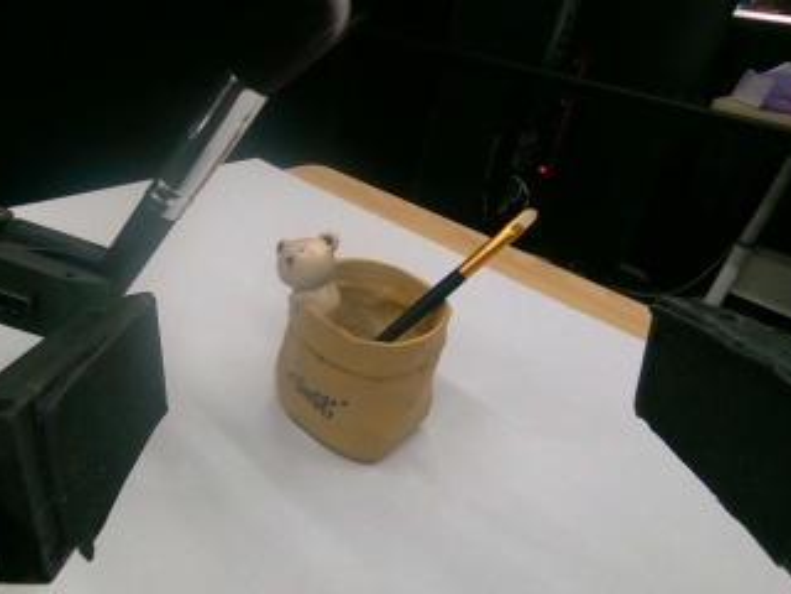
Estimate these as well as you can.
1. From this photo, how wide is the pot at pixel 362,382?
7.6 centimeters
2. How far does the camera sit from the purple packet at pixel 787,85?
95.1 centimeters
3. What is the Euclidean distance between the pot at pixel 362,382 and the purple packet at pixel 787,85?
112.7 centimeters
